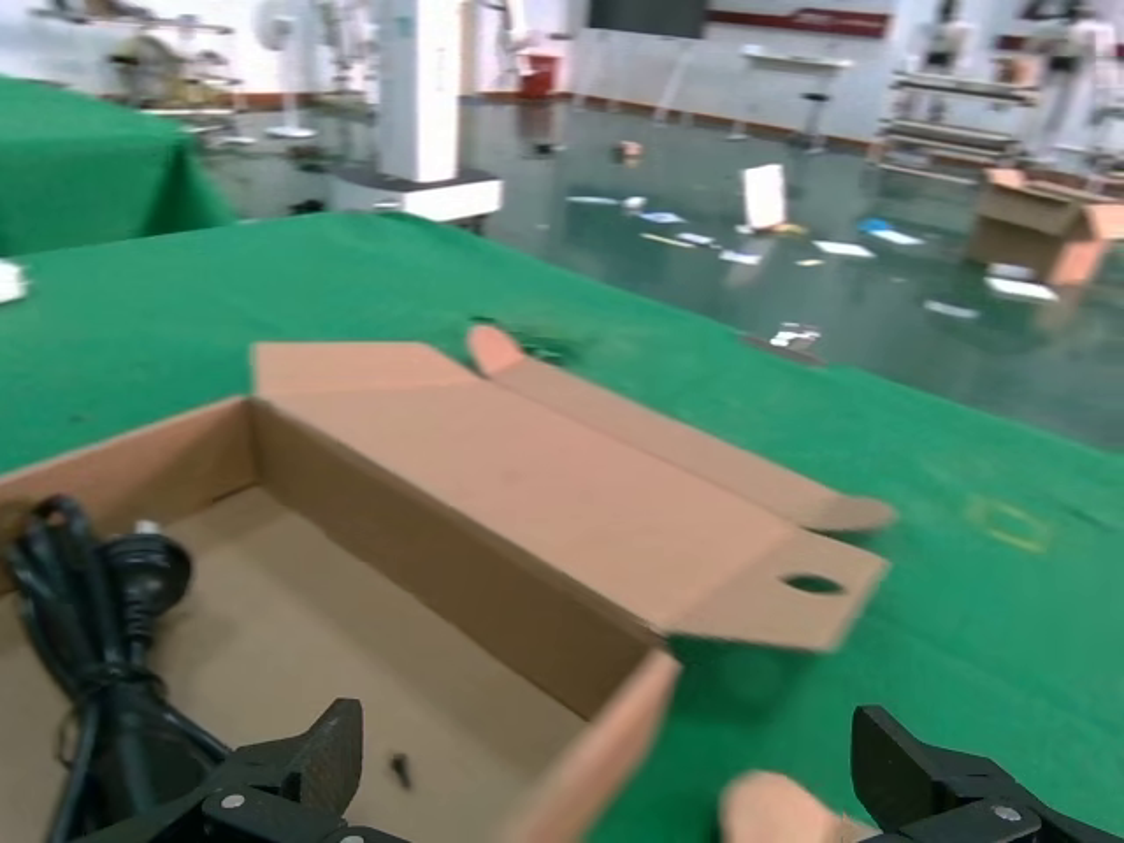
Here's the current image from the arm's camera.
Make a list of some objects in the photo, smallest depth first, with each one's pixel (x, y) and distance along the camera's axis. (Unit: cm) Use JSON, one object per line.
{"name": "small black screw", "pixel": [399, 763], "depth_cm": 23.3}
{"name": "black power cable", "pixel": [90, 606], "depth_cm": 24.5}
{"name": "open cardboard box", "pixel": [499, 562], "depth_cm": 26.2}
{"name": "open cardboard box", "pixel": [1058, 232], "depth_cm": 342.3}
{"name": "white paper sheet", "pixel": [1005, 288], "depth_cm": 352.3}
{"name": "white fan", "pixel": [276, 23], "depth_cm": 482.1}

